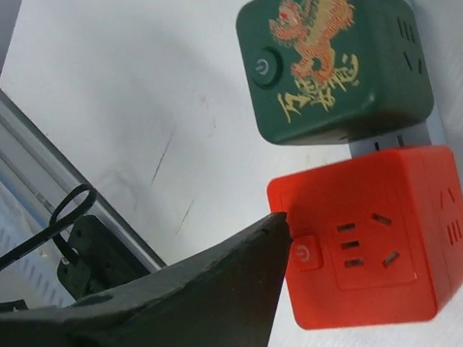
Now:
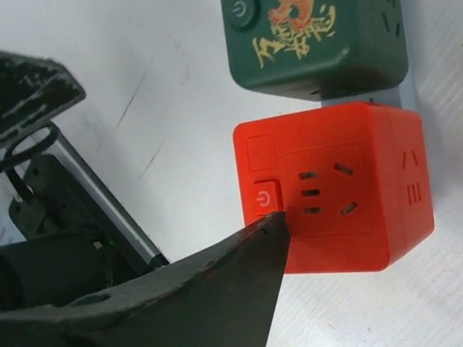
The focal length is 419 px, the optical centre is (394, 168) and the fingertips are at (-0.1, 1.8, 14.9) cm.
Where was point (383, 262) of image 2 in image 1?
[433, 311]
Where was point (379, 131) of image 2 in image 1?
[413, 175]
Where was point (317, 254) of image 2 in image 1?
[363, 307]
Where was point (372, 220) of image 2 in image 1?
[416, 268]
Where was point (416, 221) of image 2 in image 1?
[459, 260]
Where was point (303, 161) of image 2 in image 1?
[339, 213]
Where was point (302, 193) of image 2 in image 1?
[342, 246]
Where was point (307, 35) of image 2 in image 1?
[332, 86]
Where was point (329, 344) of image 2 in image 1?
out of view
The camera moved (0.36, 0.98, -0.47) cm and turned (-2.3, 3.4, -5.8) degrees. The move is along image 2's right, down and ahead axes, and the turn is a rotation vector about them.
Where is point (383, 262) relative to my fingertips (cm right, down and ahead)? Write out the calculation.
Match in image 1: (433, 311)
Lens distortion: small
Corrected for the turn = (433, 311) rotated by (2.3, -3.4, 5.8) degrees = (394, 294)
Parallax in y = 294 - 262 = 32 px
Pixels from centre = 294 - 168 = 126 px
Depth = (focal length · move down - pixels from centre · move ahead) / parallax = (419 · 0.98 - 126 · (-0.47)) / 32 = (410.62 - (-59.22)) / 32 = 469.84 / 32 = 14.7 cm
Right of the camera = (x - centre x) · depth / focal length = (383 - 394) · 14.7 / 419 = -0.4 cm
Down from the camera = (y - centre y) · depth / focal length = (262 - 168) · 14.7 / 419 = 3.3 cm
Offset = (right, down, depth) - fingertips = (-0.4, 3.3, 14.7) - (-0.1, 1.8, 14.9) = (-0.3, 1.5, -0.2) cm
Between the fingers? yes
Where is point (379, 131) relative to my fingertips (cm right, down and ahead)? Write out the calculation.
Match in image 1: (413, 175)
Lens distortion: small
Corrected for the turn = (413, 175) rotated by (2.3, -3.4, 5.8) degrees = (388, 159)
Parallax in y = 159 - 131 = 28 px
Pixels from centre = 159 - 168 = -9 px
Depth = (focal length · move down - pixels from centre · move ahead) / parallax = (419 · 0.98 - (-9) · (-0.47)) / 28 = (410.62 - 4.23) / 28 = 406.39 / 28 = 14.5 cm
Right of the camera = (x - centre x) · depth / focal length = (379 - 394) · 14.5 / 419 = -0.5 cm
Down from the camera = (y - centre y) · depth / focal length = (131 - 168) · 14.5 / 419 = -1.3 cm
Offset = (right, down, depth) - fingertips = (-0.5, -1.3, 14.5) - (-0.1, 1.8, 14.9) = (-0.4, -3.1, -0.4) cm
Between the fingers? no
